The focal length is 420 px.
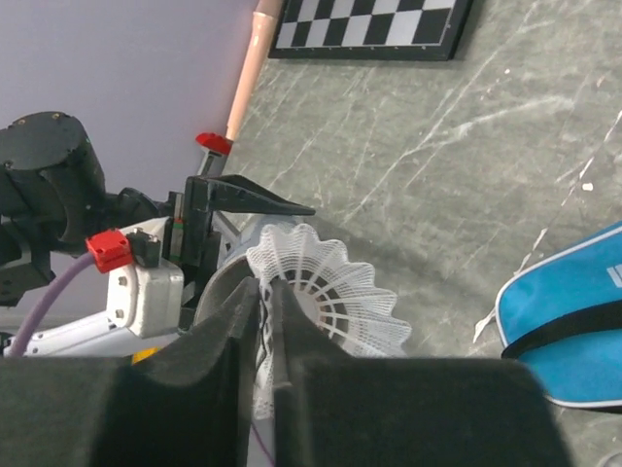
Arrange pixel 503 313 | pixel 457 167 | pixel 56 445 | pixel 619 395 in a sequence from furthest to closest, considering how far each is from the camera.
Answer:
pixel 457 167
pixel 503 313
pixel 619 395
pixel 56 445

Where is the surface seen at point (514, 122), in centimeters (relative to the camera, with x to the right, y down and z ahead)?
(17.7, -9.7, 38.0)

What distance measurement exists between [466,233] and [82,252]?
33.3 cm

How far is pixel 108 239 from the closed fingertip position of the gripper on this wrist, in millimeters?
122

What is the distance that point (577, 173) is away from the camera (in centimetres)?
34.1

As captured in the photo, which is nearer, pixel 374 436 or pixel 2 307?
pixel 374 436

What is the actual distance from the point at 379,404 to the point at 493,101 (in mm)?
421

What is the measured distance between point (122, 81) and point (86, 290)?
14.83 inches

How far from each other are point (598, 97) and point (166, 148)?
60.1 cm

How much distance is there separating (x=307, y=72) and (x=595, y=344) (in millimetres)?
466

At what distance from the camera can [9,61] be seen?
527mm

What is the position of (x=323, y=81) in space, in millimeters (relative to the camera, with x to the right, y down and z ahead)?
(15, -205, 569)

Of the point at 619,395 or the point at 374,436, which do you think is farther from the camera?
the point at 619,395

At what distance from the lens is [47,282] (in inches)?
12.45

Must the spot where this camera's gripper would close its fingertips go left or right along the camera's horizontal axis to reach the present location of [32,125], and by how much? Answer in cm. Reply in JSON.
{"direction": "left", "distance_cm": 17.5}

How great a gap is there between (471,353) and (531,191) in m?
0.149

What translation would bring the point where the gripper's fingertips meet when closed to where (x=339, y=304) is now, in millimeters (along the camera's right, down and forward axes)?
(28, 11, 29)

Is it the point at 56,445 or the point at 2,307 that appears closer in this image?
the point at 56,445

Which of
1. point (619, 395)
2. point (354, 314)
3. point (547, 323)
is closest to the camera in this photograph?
point (354, 314)

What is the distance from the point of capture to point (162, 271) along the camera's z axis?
0.236m

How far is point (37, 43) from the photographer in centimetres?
53.5

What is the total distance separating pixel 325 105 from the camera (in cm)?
56.2

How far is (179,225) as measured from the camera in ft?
0.932

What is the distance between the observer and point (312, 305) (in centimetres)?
17.2

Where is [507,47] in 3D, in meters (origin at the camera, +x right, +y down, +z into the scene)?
(0.178, -0.169, 0.393)

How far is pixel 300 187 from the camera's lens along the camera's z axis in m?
0.578

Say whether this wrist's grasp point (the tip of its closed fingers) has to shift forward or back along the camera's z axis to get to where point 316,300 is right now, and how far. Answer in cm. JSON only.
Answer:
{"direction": "forward", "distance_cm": 2.5}
